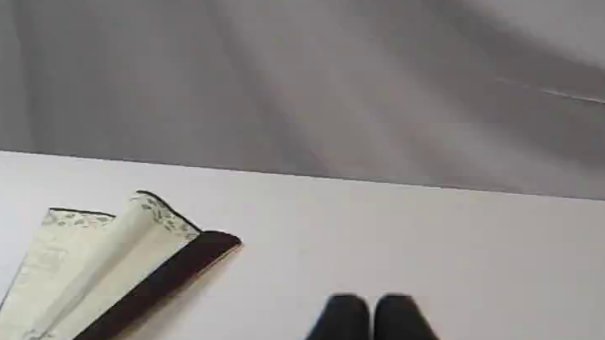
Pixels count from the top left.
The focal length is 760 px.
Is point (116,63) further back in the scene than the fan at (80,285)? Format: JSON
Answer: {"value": true}
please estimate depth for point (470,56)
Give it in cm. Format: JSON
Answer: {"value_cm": 147.4}
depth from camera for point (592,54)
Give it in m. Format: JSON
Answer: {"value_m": 1.449}
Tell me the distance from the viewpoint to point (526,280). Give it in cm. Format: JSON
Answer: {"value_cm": 54.9}
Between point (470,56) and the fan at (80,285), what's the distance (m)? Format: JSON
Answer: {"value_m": 1.125}
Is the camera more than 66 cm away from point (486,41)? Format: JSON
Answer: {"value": true}
